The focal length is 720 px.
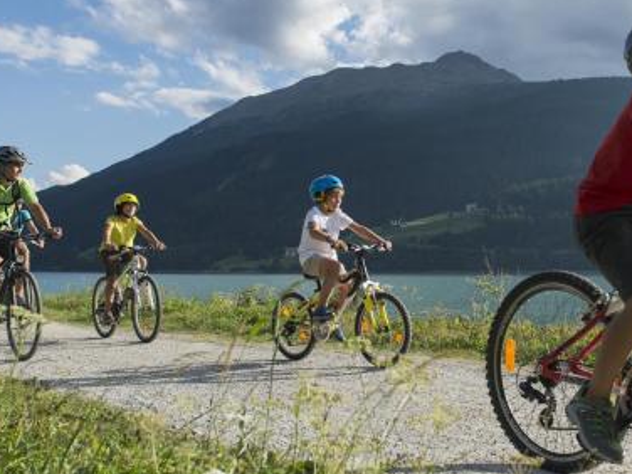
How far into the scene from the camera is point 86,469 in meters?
2.97

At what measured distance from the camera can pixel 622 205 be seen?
12.2 ft

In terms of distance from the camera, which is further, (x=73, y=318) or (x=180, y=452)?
(x=73, y=318)

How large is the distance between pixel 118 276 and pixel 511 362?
31.0 ft

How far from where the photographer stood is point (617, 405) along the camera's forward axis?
3.62 m

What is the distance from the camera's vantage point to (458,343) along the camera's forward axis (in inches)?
407

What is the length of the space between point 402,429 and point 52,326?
1067 centimetres

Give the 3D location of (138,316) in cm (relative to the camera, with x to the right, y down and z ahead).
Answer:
(-286, 131, 1225)

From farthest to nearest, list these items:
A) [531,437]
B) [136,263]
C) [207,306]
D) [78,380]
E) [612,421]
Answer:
[207,306] > [136,263] > [78,380] > [531,437] > [612,421]

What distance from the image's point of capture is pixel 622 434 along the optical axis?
3567mm

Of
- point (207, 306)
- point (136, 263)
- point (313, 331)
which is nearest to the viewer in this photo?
point (313, 331)

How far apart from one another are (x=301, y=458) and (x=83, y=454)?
1024 millimetres

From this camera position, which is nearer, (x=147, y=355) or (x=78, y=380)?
(x=78, y=380)

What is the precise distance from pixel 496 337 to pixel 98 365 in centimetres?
553

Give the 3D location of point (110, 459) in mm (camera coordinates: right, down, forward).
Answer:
(-869, 955, 3228)

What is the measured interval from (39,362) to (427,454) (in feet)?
20.9

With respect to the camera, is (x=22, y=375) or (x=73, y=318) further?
(x=73, y=318)

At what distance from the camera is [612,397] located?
3708 millimetres

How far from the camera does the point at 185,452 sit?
2.61 metres

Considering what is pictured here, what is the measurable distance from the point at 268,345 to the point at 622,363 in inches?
311

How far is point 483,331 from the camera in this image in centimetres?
1076

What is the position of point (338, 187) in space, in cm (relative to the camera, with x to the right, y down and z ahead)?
(33, -69, 1000)

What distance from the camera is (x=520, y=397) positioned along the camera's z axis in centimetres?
477
